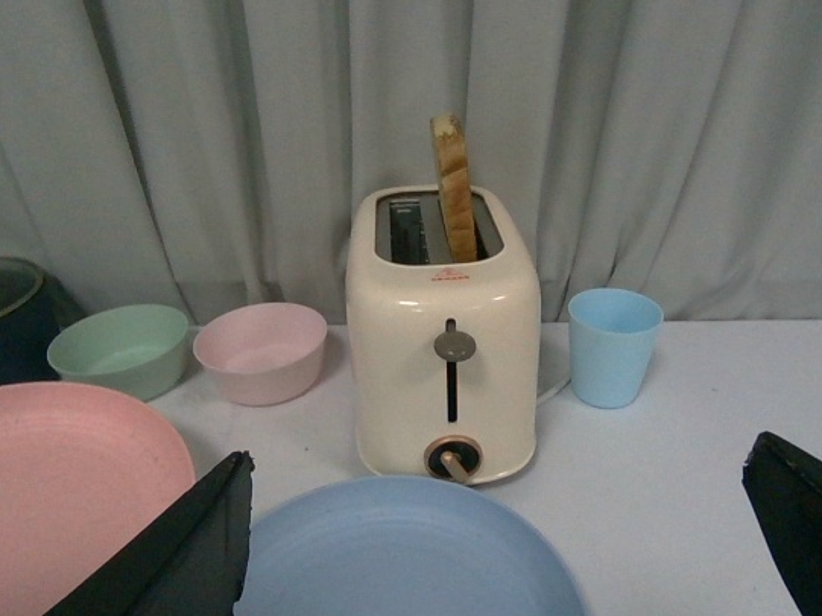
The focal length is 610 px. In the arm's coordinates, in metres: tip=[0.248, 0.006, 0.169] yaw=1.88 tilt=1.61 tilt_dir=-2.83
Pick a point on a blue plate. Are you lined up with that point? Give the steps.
Blue plate: at (406, 577)
Where the gripper would land if lowered vertically: below the image
Error right in the image ≈ -0.028 m
Error up in the image ≈ 0.176 m
Image right, in the arm's axes = (cos(yaw), sin(yaw)) = (cos(1.88), sin(1.88)) = (-0.304, 0.953)
Image up, in the arm's axes = (-sin(yaw), cos(yaw)) = (-0.953, -0.304)
Move = error right × image right + error up × image up = -0.028 × (-0.304, 0.953) + 0.176 × (-0.953, -0.304) = (-0.159, -0.080) m
Goal = tip + move = (0.248, 0.006) + (-0.159, -0.080) = (0.089, -0.074) m
Distance to move = √((-0.159)² + (-0.080)²) = 0.178 m
Lined up (within 0.02 m)? 0.178 ≥ 0.02, so no
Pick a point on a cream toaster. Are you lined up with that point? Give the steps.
Cream toaster: at (444, 333)
Where the gripper would land if lowered vertically: below the image
Error right in the image ≈ -0.002 m
Error up in the image ≈ 0.231 m
Image right, in the arm's axes = (cos(yaw), sin(yaw)) = (cos(1.88), sin(1.88)) = (-0.304, 0.953)
Image up, in the arm's axes = (-sin(yaw), cos(yaw)) = (-0.953, -0.304)
Move = error right × image right + error up × image up = -0.002 × (-0.304, 0.953) + 0.231 × (-0.953, -0.304) = (-0.220, -0.072) m
Goal = tip + move = (0.248, 0.006) + (-0.220, -0.072) = (0.028, -0.066) m
Distance to move = √((-0.220)² + (-0.072)²) = 0.231 m
Lined up (within 0.02 m)? 0.231 ≥ 0.02, so no
